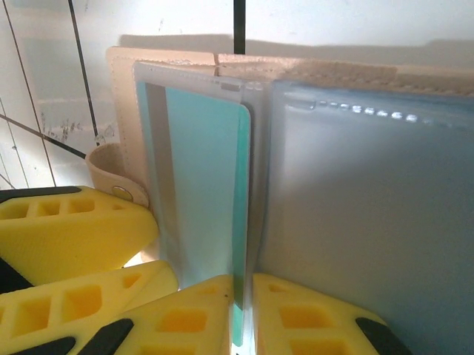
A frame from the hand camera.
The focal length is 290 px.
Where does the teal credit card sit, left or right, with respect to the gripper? left
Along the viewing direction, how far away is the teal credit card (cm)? 9.2 cm
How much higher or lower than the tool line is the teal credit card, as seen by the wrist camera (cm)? up by 4.4 cm
